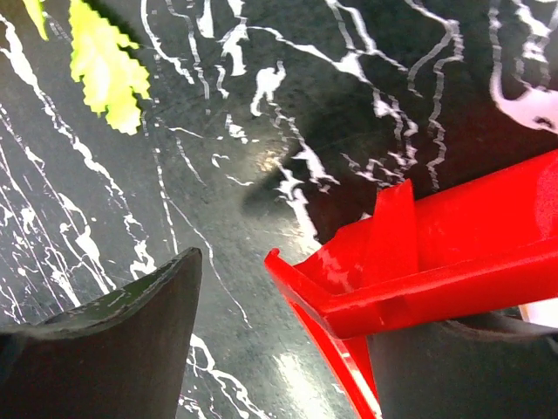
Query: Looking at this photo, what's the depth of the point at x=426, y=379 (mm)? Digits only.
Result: 74
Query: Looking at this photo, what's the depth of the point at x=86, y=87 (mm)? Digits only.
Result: 168
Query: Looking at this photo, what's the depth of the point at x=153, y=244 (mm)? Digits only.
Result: 199
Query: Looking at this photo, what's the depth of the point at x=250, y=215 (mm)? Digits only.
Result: 171
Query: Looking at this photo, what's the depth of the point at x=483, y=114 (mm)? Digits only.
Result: 124
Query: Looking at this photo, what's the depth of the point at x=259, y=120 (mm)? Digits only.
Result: 150
